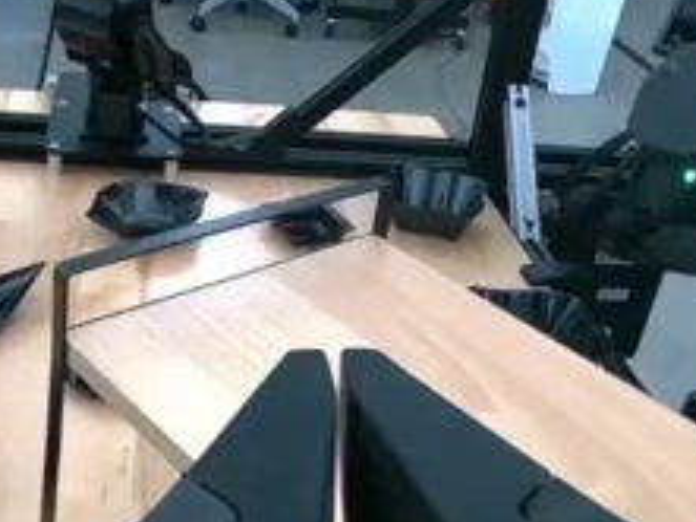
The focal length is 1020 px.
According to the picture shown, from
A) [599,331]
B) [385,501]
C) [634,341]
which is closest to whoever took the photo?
[385,501]

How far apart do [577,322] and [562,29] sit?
3011 mm

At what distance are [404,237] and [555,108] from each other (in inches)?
112.00

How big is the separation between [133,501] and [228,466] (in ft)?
1.65

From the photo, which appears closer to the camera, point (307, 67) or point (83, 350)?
point (83, 350)

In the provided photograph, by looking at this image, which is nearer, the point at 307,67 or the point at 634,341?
the point at 634,341

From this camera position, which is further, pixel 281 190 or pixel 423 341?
pixel 281 190

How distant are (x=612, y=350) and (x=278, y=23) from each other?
10.683 feet

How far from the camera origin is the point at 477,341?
0.48 metres

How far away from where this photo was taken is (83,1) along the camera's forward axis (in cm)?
84.5

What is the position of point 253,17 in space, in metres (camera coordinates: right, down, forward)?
(-0.367, -0.934, 3.856)

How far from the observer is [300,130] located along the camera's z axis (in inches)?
38.24

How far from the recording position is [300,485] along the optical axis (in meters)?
0.07

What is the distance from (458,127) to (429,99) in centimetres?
7.8

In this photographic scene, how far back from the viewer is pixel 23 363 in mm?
643

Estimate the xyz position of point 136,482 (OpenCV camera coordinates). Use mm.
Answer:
(-120, 125, 569)

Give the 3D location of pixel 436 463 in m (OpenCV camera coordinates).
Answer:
(0.006, 0.015, 0.078)

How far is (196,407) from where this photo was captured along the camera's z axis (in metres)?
0.41

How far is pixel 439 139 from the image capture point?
1026 mm

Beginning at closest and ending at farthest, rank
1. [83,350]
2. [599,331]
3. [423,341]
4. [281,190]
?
1. [83,350]
2. [423,341]
3. [599,331]
4. [281,190]

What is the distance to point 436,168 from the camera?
0.99 metres

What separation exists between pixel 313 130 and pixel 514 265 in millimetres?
261

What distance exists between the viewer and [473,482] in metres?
0.07
